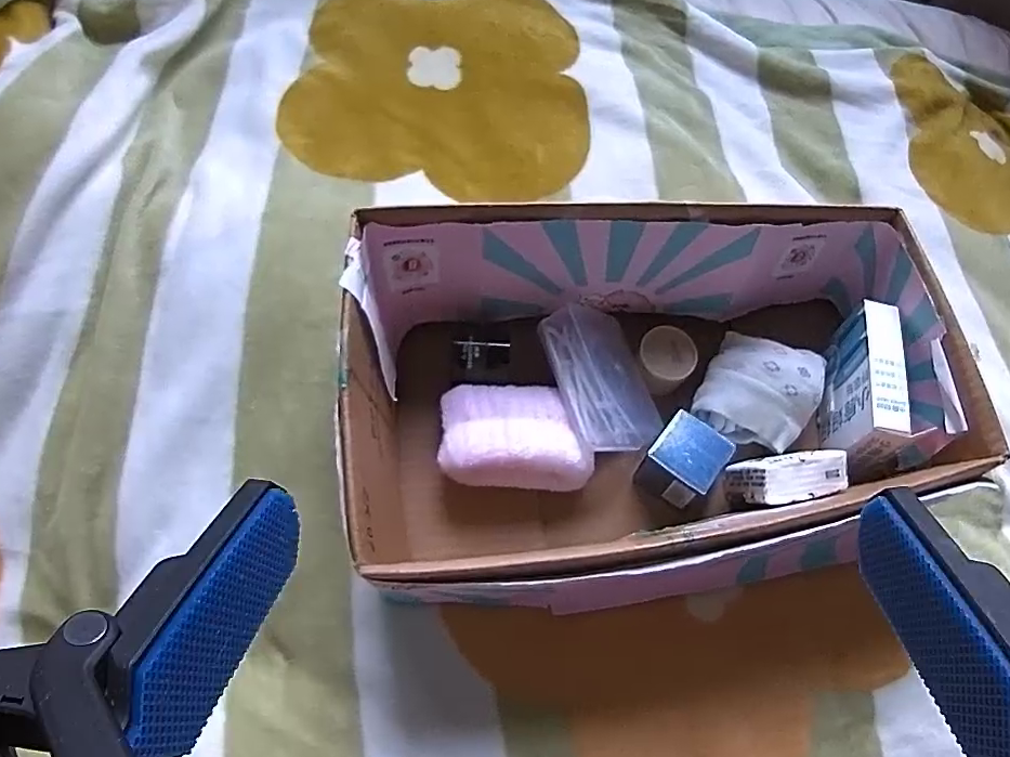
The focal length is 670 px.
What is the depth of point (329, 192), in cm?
44.4
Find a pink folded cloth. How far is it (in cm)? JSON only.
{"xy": [510, 436], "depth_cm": 35.3}
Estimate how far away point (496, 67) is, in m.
0.536
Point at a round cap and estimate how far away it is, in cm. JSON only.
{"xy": [669, 353], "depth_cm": 41.4}
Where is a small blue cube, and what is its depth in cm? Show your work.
Pixel: (689, 456)
Edge pixels: (653, 443), (716, 486)
Size in the image = √((716 − 653)² + (486 − 443)²) = 76 px
Actual size ≈ 4.2 cm
Depth = focal length × actual size / size in the image = 670 × 4.2 / 76 = 37.0 cm
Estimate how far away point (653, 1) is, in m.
0.612
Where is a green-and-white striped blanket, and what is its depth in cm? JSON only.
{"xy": [71, 310], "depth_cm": 35.0}
